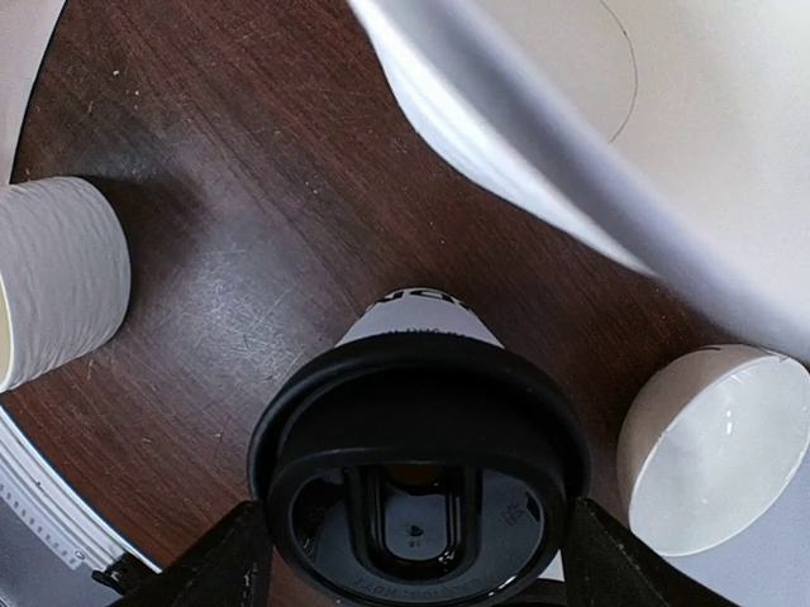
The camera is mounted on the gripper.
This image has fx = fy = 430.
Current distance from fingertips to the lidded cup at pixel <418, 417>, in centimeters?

Approx. 3.5 cm.

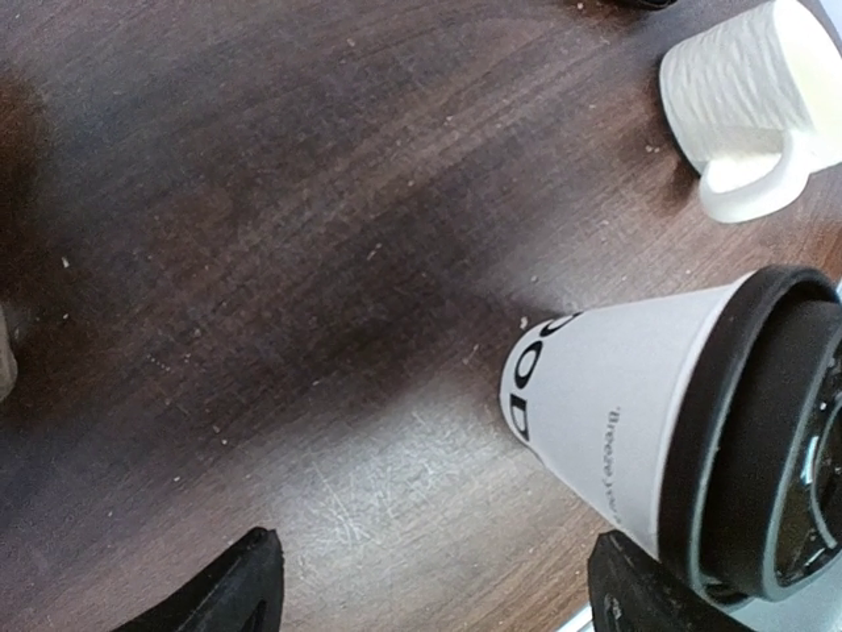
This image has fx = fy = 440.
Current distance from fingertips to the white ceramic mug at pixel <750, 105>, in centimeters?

Approx. 22.5 cm.

